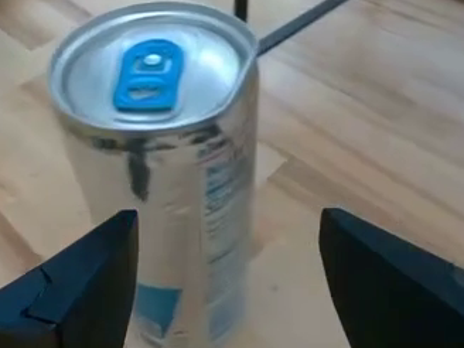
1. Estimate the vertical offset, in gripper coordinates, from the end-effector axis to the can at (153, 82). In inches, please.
Move 1.3 in up.
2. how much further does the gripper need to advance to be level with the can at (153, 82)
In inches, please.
About 0.3 in along the axis.
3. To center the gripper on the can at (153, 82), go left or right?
The can at (153, 82)? left.
